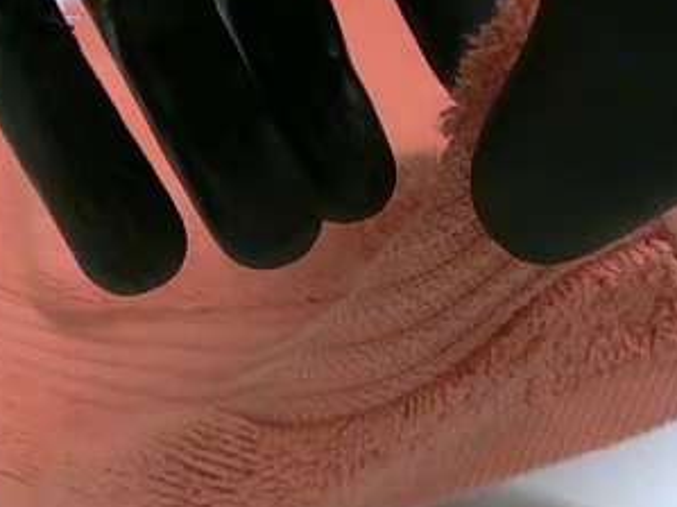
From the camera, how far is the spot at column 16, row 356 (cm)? About 29.7 centimeters.
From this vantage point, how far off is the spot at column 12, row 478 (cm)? The depth is 26.2 centimeters.
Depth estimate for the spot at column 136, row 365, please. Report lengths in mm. It's roughly 274 millimeters from the lens.
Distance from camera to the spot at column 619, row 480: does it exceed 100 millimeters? Yes
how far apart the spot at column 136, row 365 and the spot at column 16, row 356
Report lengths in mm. I'd say 51 millimeters.
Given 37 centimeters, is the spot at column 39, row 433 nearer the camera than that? Yes
